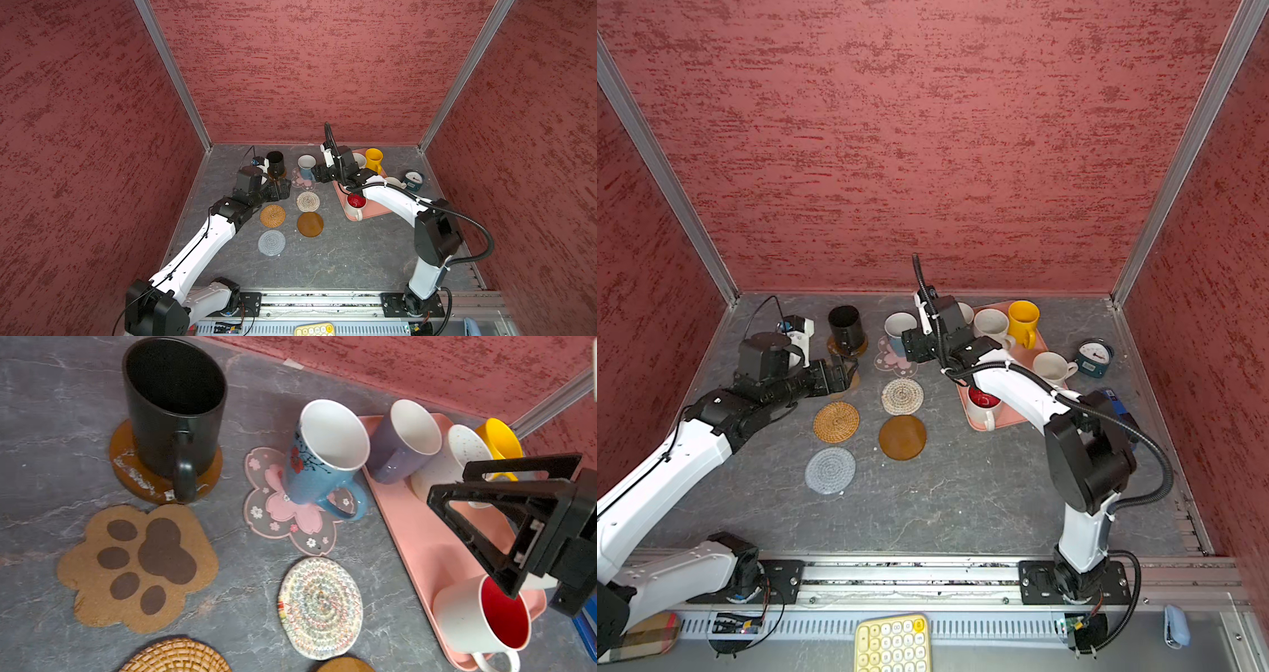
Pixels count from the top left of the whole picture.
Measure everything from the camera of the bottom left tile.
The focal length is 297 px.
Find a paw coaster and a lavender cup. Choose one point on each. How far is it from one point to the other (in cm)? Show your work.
Paw coaster: at (137, 567), depth ≈ 27.5 cm
Lavender cup: at (403, 444), depth ≈ 38.2 cm
Gap across the image ≈ 30.5 cm
Depth gap = 38.2 - 27.5 = 10.7 cm
Straight-line distance = √(gap across the image² + depth gap²) = √(30.5² + 10.7²) = 32.3 cm
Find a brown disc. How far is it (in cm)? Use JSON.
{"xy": [125, 467], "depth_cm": 29.8}
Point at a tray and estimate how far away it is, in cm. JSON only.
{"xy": [421, 544], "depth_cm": 44.6}
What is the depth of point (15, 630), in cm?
22.9
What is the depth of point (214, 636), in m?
0.286
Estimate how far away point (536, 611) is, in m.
0.493
